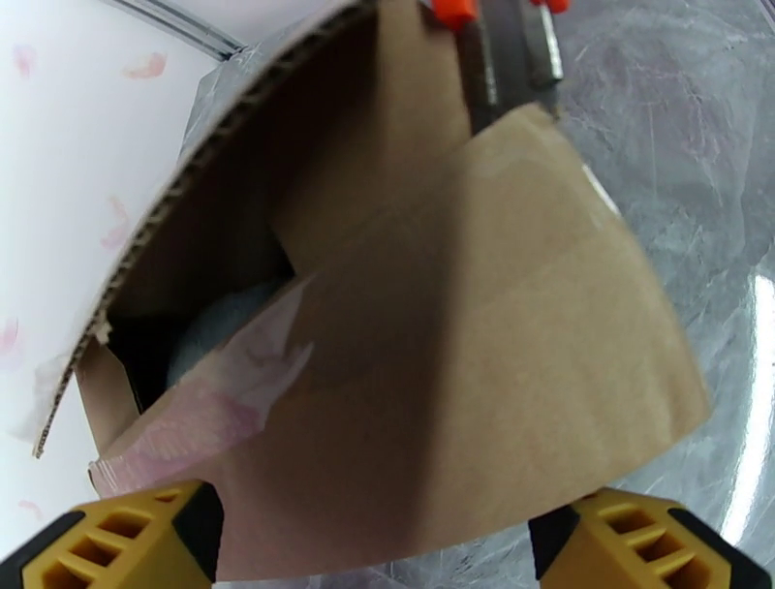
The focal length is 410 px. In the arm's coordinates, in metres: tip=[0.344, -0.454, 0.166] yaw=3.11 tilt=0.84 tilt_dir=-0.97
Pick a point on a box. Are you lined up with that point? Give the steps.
Box: at (472, 355)
Where the gripper would land if it went straight down: (527, 425)
Error right in the image ≈ 0.029 m (measured parallel to the ground, though from here the point appears left of the landing spot)
Error up in the image ≈ 0.035 m
Image right, in the arm's axes = (cos(yaw), sin(yaw)) = (cos(3.11), sin(3.11)) = (-1.000, 0.032)
Image up, in the arm's axes = (-sin(yaw), cos(yaw)) = (-0.032, -1.000)
Move = error right · image right + error up · image up = 0.029 · (-1.000, 0.032) + 0.035 · (-0.032, -1.000) = (-0.030, -0.034) m
Goal = tip + move = (0.344, -0.454) + (-0.030, -0.034) = (0.314, -0.488) m
Length of the move = √((-0.030)² + (-0.034)²) = 0.045 m
Lined up (within 0.02 m)? 0.045 ≥ 0.02, so no
